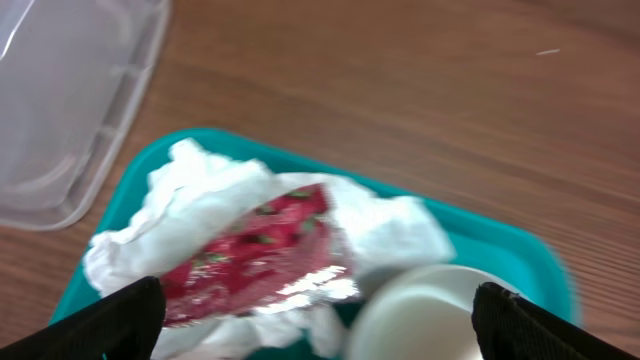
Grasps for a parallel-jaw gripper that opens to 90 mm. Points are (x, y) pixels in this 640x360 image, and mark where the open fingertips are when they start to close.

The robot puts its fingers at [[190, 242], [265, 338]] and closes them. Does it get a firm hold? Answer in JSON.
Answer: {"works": true}

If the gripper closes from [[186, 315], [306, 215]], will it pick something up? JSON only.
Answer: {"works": false, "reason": "too_narrow"}

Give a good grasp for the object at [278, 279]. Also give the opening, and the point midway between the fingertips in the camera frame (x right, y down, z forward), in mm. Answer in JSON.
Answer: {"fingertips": [[235, 192], [265, 341]], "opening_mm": 87, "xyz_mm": [-42, 48, 190]}

